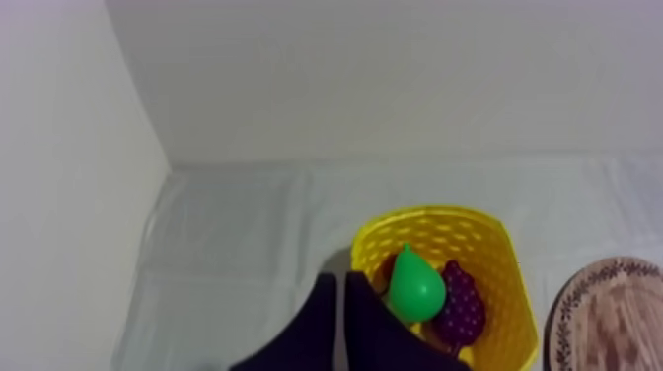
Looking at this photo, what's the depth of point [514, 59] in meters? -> ~0.508 m.
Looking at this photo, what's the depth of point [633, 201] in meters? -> ~0.541 m.
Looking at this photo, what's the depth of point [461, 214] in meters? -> ~0.456 m.
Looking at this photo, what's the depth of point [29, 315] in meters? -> ~0.291 m.
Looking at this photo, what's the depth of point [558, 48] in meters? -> ~0.484 m.
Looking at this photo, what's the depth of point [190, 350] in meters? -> ~0.459 m.
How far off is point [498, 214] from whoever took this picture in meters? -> ~0.553 m.
